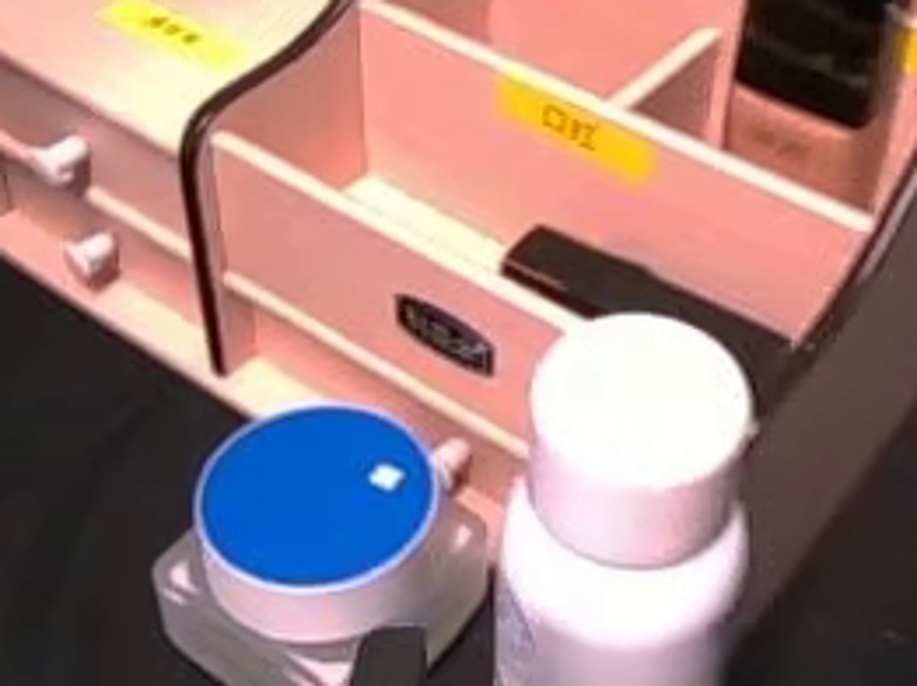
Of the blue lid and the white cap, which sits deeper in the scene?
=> the blue lid
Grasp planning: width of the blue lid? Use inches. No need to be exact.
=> 2 inches
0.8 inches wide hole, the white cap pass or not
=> no
